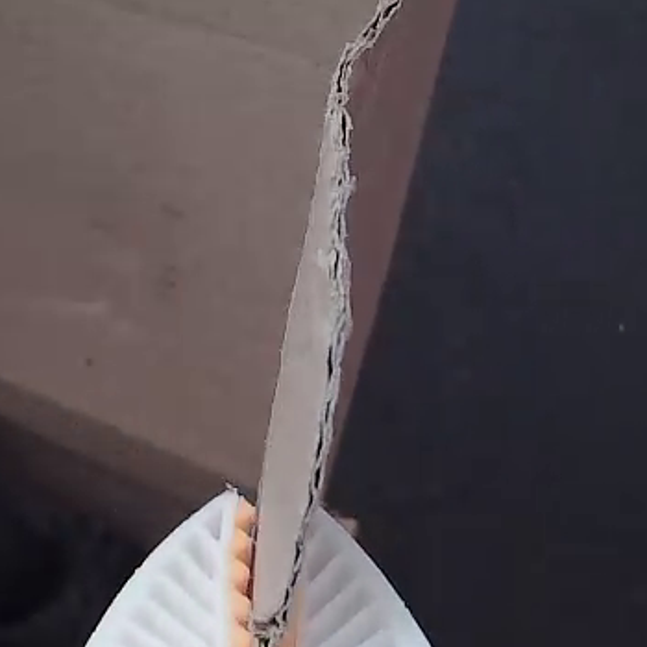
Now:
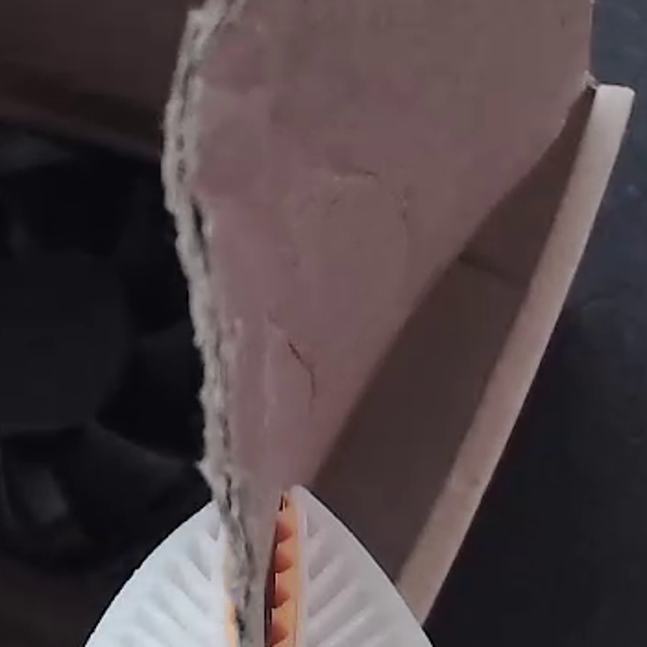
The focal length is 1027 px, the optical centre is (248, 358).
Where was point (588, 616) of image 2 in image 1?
out of view
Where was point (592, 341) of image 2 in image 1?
hidden
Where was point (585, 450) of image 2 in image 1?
out of view
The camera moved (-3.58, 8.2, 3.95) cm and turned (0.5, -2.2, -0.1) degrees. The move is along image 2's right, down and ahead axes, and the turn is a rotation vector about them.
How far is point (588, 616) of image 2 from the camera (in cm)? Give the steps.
Match in image 1: out of view, so can't triangulate
Depth by eye ≈ 20.5 cm
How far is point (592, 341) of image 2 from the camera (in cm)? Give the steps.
Match in image 1: hidden, so can't triangulate
Depth by eye ≈ 22.6 cm
